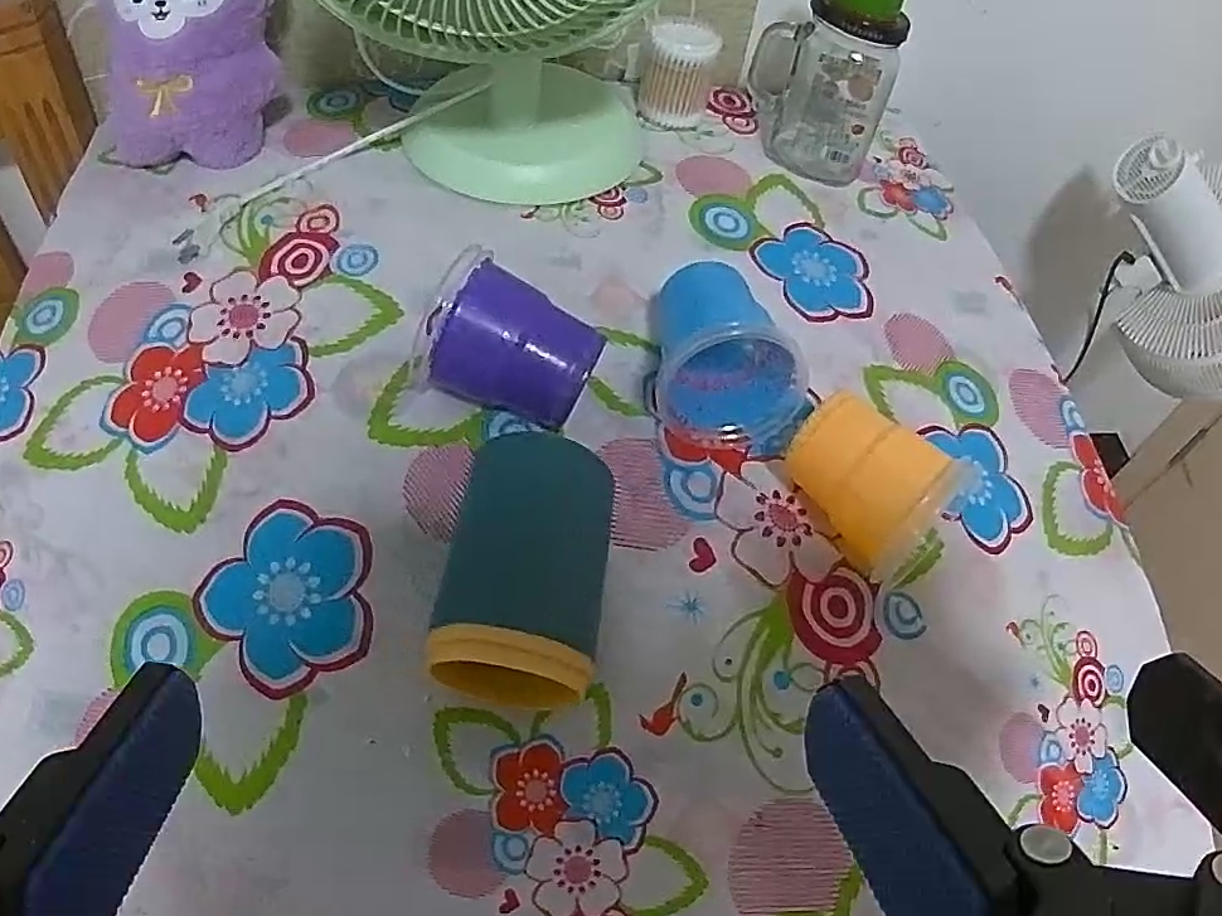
Seen from the wrist camera, is moving the blue cup at (731, 373) toward the purple cup at (507, 344) a move to the right or to the left?
left

Is the purple cup at (507, 344) slimmer than 0.1m?
yes

